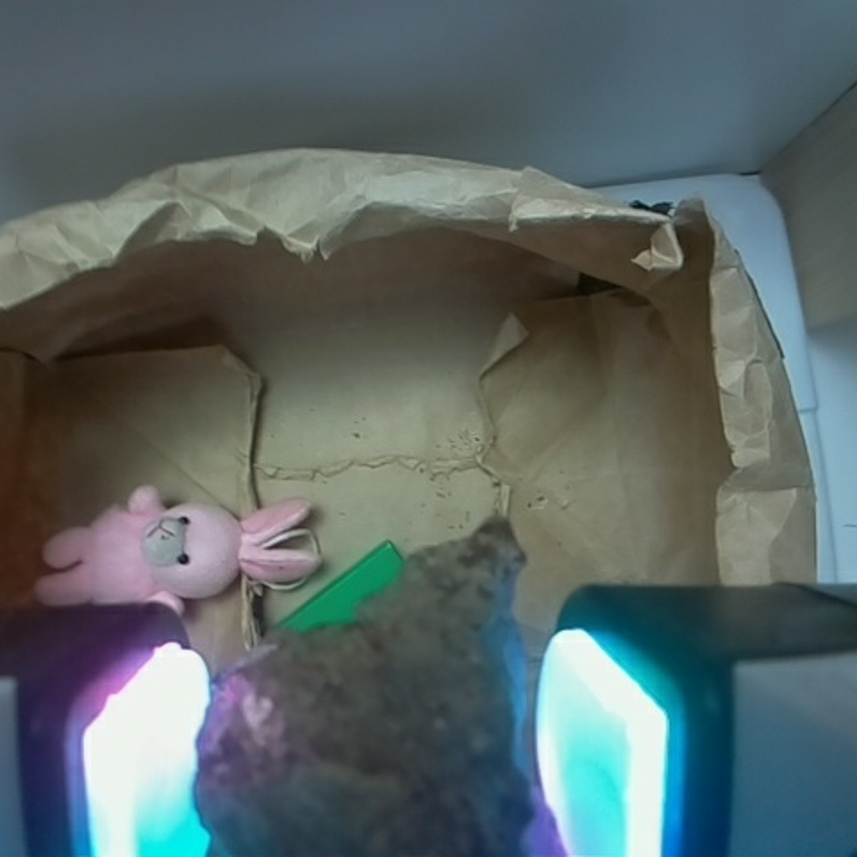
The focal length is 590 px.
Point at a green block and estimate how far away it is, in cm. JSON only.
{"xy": [334, 606], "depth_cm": 24.5}
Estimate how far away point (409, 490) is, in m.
0.257
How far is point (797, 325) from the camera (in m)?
0.257
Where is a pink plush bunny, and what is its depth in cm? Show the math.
Location: (145, 552)
Endpoints: (49, 542), (318, 557)
Span in pixels = √((318 − 49)² + (557 − 542)²) = 269 px
True span ≈ 11.0 cm
Depth = focal length × true span / span in pixels = 590 × 11.0 / 269 = 24.1 cm
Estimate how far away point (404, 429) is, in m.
0.260
